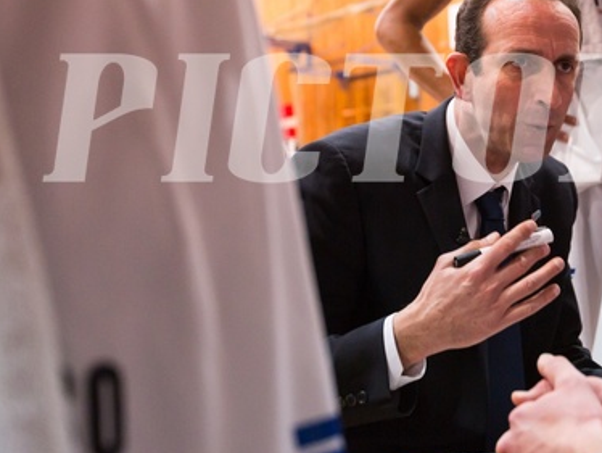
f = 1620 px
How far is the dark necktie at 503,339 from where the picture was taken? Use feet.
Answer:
Roughly 9.2 ft.
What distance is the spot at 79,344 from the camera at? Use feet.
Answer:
Roughly 5.4 ft.
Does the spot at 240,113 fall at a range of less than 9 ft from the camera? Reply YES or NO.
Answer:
YES.
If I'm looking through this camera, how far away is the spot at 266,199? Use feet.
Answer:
Roughly 5.6 ft.
